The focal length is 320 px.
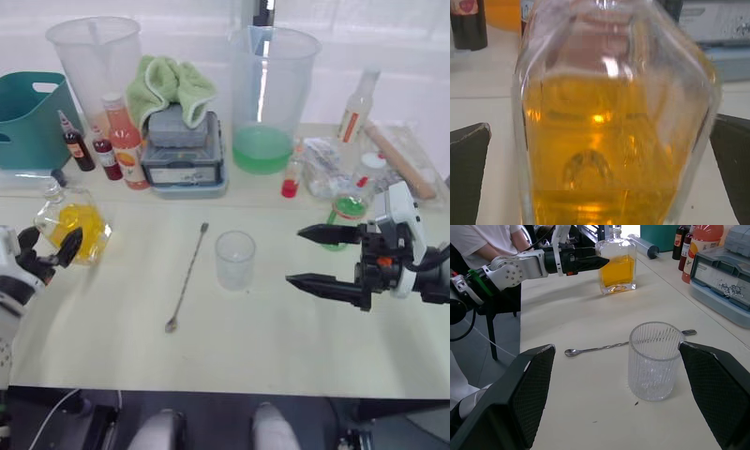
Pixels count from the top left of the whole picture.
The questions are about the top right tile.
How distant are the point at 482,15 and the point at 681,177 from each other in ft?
1.000

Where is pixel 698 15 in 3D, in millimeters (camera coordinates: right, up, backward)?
(88, 88, -294)

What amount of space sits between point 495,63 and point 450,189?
0.894ft

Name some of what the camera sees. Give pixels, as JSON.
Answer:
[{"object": "bottle", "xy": [614, 149]}]

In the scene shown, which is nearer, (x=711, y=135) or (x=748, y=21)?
(x=711, y=135)

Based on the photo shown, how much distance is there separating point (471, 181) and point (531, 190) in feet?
0.076

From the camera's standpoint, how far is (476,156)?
8.5cm

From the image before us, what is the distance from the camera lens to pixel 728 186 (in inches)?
3.57

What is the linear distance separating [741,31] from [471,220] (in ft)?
1.017

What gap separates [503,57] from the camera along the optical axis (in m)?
0.333

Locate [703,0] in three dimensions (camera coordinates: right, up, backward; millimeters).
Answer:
(92, 100, -288)

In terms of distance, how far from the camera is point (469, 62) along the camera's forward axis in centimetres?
31.7

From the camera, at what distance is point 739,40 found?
0.321m

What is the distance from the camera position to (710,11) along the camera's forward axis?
0.970 ft

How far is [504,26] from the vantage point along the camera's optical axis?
397mm

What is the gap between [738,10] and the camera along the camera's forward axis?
11.96 inches

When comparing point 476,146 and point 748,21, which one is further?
point 748,21
